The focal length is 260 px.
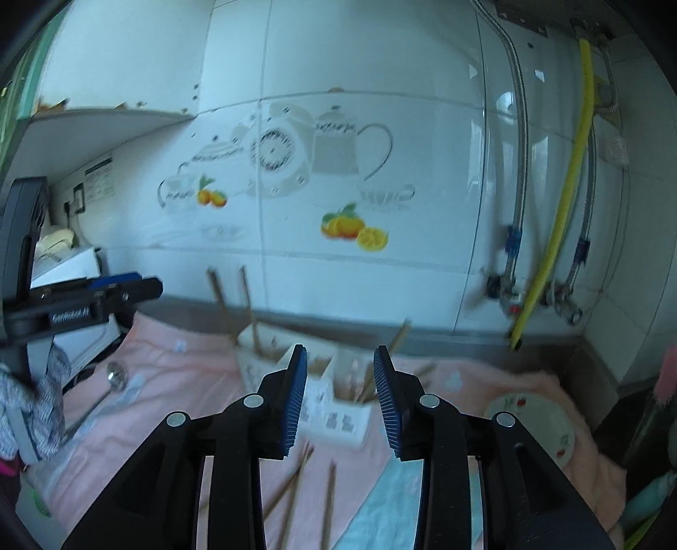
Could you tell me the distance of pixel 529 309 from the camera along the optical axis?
13.83 inches

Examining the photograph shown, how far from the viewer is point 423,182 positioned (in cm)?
32.6

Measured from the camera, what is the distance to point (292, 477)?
0.281 m

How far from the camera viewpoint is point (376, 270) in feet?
1.290

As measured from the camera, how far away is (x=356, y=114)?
300mm

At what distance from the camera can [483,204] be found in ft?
1.052

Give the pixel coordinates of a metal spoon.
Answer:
[111, 381]

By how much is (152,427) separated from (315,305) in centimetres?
36.6

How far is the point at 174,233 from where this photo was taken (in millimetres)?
426

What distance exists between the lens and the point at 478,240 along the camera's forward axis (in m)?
0.344

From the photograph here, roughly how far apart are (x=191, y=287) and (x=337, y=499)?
46.1 centimetres

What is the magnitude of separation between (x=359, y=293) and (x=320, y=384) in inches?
6.97

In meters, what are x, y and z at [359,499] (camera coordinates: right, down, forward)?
(0.028, 0.273, 0.254)

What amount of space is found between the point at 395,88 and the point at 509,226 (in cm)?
25.2

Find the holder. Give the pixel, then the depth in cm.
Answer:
(339, 419), 30.5 cm

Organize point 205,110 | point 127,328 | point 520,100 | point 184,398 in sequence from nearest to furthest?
point 520,100 < point 205,110 < point 184,398 < point 127,328

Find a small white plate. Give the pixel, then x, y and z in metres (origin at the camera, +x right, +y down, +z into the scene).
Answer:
(533, 423), at (0.337, 0.234, 0.307)

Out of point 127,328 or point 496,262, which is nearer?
point 496,262

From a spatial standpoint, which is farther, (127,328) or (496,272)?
(127,328)

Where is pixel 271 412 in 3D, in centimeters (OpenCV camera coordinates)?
(-2.1, 4.0, 7.5)
